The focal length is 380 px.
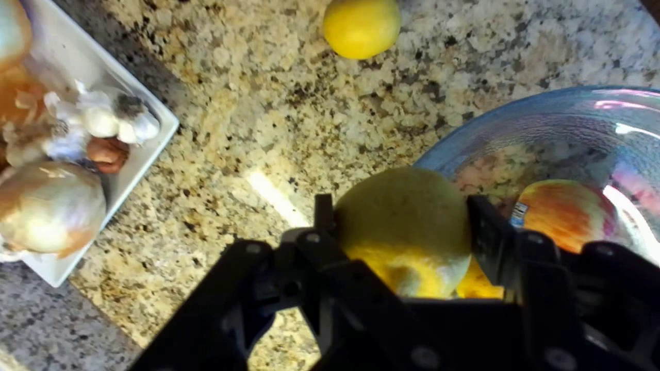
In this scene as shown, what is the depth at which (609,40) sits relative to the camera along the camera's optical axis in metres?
0.309

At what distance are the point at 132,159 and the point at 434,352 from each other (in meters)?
0.390

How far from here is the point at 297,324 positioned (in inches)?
17.22

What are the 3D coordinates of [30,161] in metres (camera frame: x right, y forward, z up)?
(-0.292, 0.366, 0.024)

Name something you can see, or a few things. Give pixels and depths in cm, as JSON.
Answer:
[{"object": "red-and-yellow apple", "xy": [567, 214], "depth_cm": 27.6}, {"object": "white plate", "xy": [64, 41], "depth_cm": 37.0}]

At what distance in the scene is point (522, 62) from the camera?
1.063ft

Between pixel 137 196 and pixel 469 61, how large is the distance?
14.56 inches

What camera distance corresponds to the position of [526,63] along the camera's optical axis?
324mm

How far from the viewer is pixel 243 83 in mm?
367

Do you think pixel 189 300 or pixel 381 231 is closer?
pixel 189 300

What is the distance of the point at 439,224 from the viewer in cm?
14.8

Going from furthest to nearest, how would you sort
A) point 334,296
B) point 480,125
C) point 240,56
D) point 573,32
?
point 240,56 > point 573,32 > point 480,125 > point 334,296

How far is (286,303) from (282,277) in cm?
1.0

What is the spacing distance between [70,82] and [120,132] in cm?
9.6

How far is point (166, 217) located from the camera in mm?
424

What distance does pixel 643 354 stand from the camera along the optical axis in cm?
10.0

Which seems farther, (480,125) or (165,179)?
(165,179)

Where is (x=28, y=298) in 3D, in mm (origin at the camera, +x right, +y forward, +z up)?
(-344, 429, -126)
